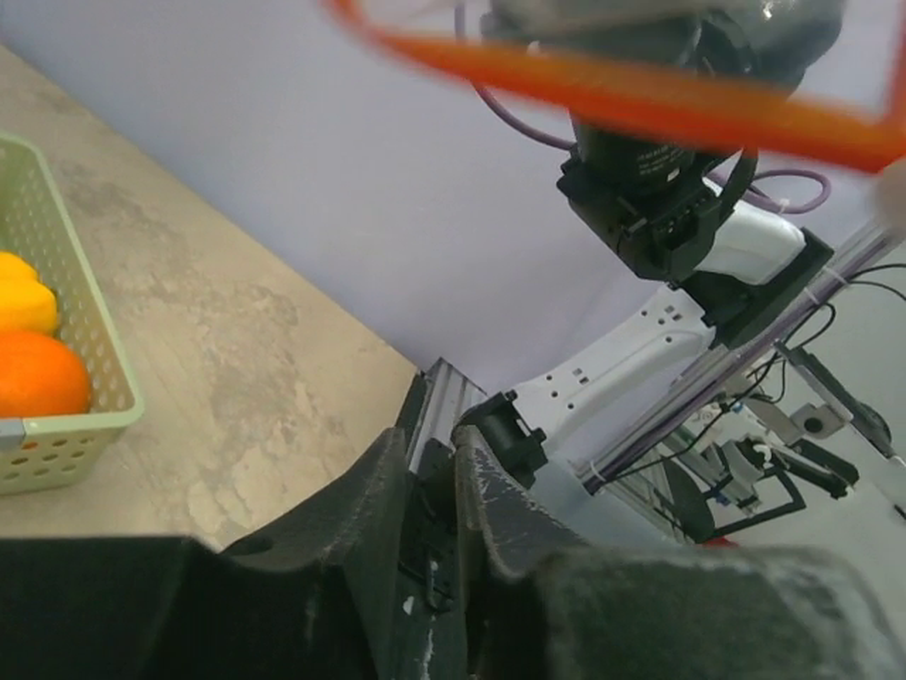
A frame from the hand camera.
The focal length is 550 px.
Question: How big is the sideways gap from the hand to the pale green basket located at column 46, row 452, and which way?
Answer: left 23 cm

Question: how much left or right till im lined up with the orange located at column 46, row 381
Answer: left 24 cm

Question: Would a 20 cm advance of the TCP along its approach vector fall short of the orange located at column 46, row 381? Yes or no?
Answer: no

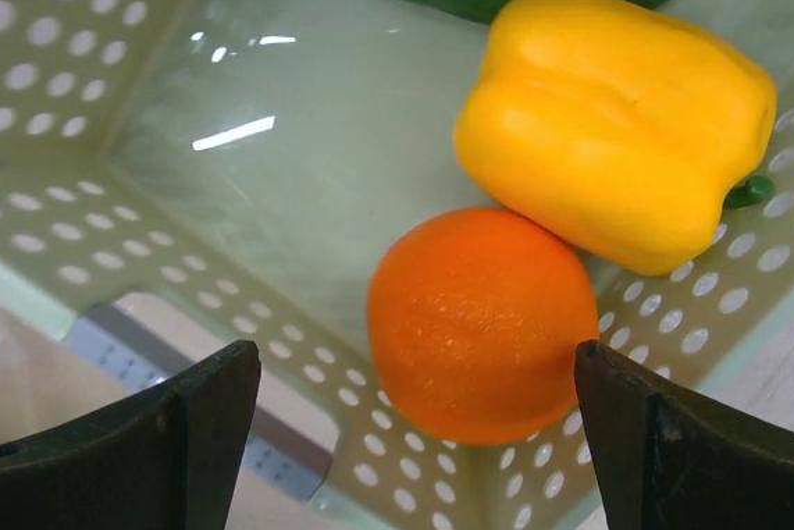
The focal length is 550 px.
Question: How big is the sideways gap from the hand to the pale green basket located at column 110, row 64, and which way?
Answer: left 10 cm

Question: how much left or right till im lined up with the orange located at column 484, row 305
Answer: right 2 cm

Question: Would a 5 cm advance of the TCP along its approach vector fall short of the pale green basket located at column 110, row 64? Yes or no?
Answer: yes

